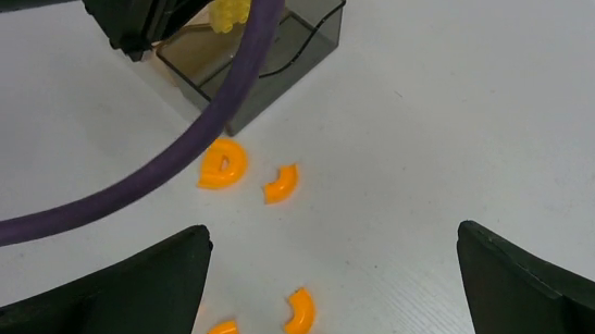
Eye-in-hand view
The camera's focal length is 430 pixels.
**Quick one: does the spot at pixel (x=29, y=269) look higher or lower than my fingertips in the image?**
lower

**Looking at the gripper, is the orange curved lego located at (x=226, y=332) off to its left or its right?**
left

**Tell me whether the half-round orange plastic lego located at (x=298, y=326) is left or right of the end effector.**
left

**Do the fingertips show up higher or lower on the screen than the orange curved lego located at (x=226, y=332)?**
higher

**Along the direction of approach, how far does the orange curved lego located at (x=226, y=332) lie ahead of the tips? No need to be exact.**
4 centimetres

